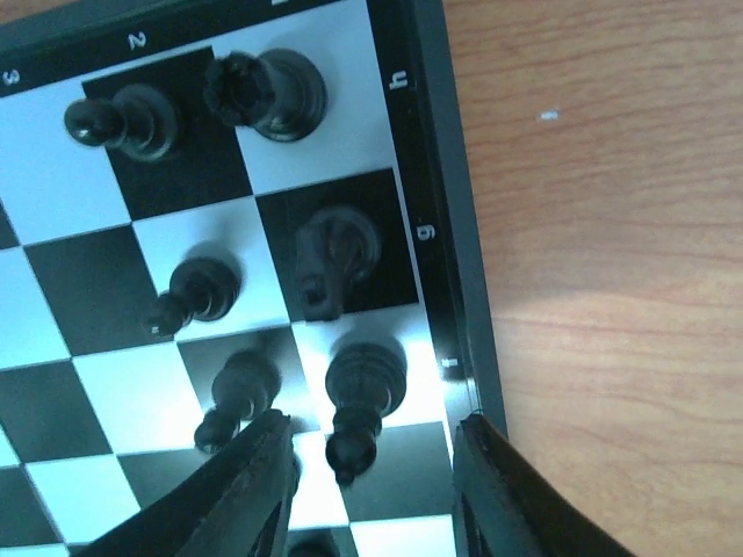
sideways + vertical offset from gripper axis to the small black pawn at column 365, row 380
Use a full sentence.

Pointing the fingers straight at the small black pawn at column 365, row 380 calls for a shift of 0.1 inches to the left and 0.3 inches up.

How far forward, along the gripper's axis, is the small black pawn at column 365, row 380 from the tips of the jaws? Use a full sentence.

The approach depth from the fingertips to the small black pawn at column 365, row 380 is about 0.3 inches.

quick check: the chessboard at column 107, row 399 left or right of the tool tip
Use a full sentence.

To center on the chessboard, the arm must translate left.

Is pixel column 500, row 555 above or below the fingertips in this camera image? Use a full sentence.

Pixel column 500, row 555 appears below the fingertips in the camera image.

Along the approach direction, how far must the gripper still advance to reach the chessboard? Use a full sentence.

Along the tool axis, the chessboard sits beyond the tool tip by 1.0 inches.

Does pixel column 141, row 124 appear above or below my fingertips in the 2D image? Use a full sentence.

Pixel column 141, row 124 appears above the fingertips in the 2D image.

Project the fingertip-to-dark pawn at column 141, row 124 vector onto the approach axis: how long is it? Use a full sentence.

Depth-wise, along the approach, the dark pawn at column 141, row 124 lies in front of the fingers by 0.8 inches.

